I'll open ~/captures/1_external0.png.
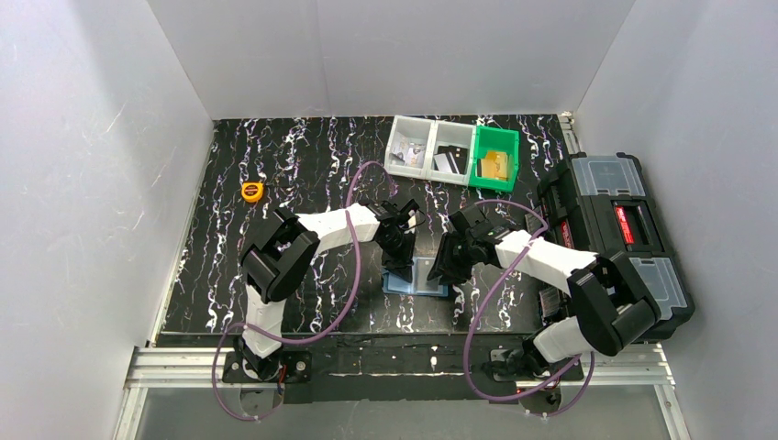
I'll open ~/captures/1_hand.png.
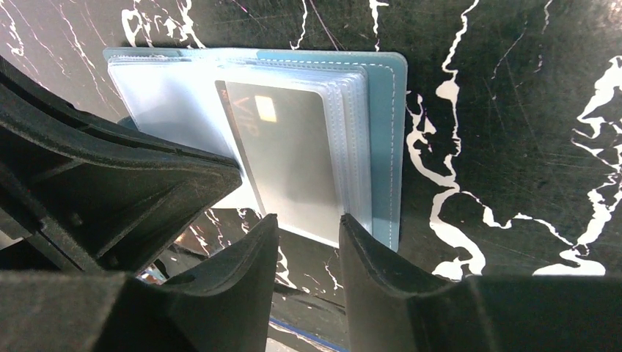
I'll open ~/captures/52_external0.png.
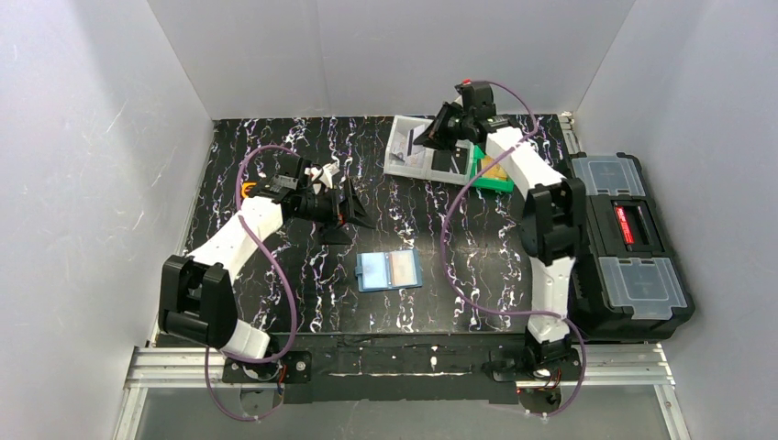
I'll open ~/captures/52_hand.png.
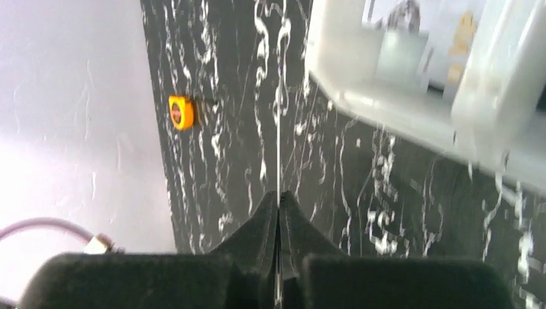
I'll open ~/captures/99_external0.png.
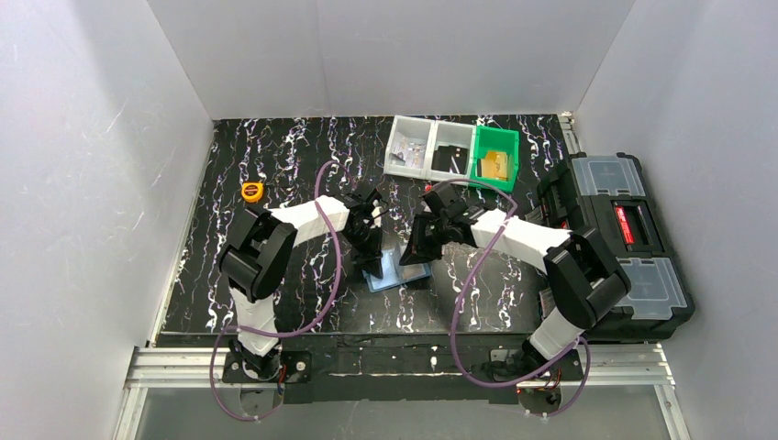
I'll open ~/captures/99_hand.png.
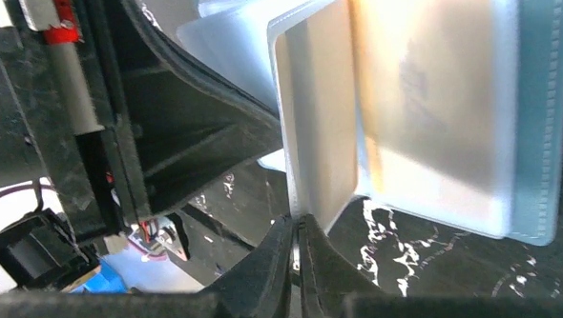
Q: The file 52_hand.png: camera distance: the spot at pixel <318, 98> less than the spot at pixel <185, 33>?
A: Yes
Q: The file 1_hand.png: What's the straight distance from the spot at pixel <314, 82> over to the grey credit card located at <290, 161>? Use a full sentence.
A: A straight line from the spot at pixel <314, 82> to the grey credit card located at <290, 161> would be 1.7 inches long.
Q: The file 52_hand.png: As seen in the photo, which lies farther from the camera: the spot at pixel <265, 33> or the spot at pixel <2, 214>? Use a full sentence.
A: Between the spot at pixel <2, 214> and the spot at pixel <265, 33>, the one that lies farther from the camera is the spot at pixel <2, 214>.
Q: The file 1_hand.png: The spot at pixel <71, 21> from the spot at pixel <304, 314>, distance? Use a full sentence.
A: The spot at pixel <304, 314> lies at a distance from the spot at pixel <71, 21> of about 10.9 inches.
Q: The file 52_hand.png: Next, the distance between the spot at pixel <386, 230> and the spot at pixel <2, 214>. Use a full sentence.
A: A string stretched from the spot at pixel <386, 230> to the spot at pixel <2, 214> would measure 26.9 inches.
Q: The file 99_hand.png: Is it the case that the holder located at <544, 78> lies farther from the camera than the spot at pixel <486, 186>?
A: No
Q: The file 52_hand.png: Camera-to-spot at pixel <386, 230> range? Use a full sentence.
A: Judging by eye, the spot at pixel <386, 230> is 12.3 inches from the camera.
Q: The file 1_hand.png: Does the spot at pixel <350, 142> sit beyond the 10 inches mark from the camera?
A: No
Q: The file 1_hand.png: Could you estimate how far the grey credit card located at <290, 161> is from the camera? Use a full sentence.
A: The distance from the camera to the grey credit card located at <290, 161> is 5.7 inches.
